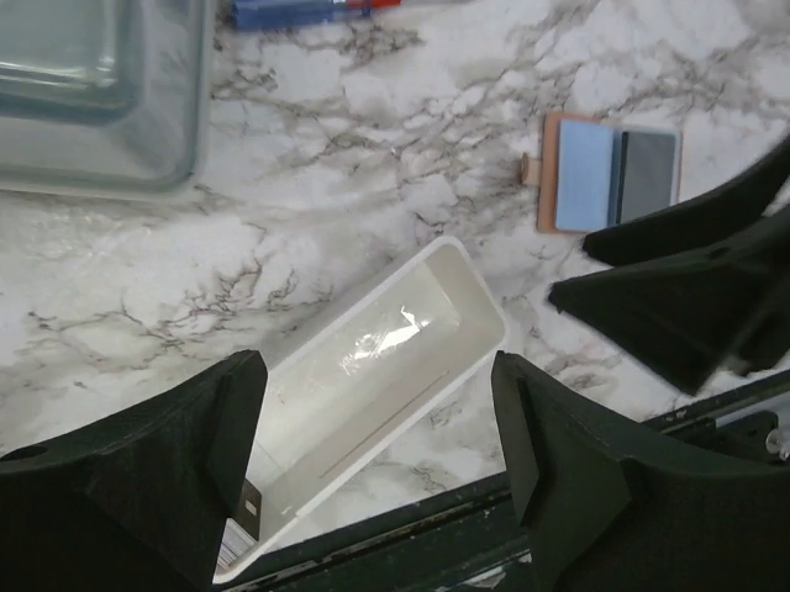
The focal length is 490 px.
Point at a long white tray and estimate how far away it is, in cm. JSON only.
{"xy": [475, 290], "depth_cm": 36.8}
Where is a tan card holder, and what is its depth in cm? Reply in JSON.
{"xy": [544, 185], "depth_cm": 41.9}
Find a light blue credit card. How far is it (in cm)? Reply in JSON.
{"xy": [583, 174], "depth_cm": 42.6}
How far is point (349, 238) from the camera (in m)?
0.38
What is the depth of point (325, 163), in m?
0.36
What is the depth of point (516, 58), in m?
0.41
